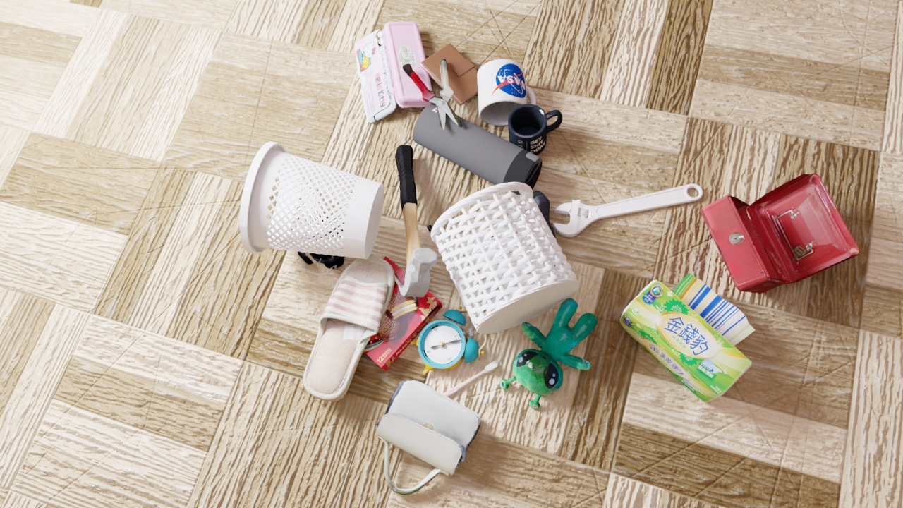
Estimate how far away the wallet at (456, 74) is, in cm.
129.0
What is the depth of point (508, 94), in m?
1.197
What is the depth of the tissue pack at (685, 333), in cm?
104.2
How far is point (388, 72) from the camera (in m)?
1.272
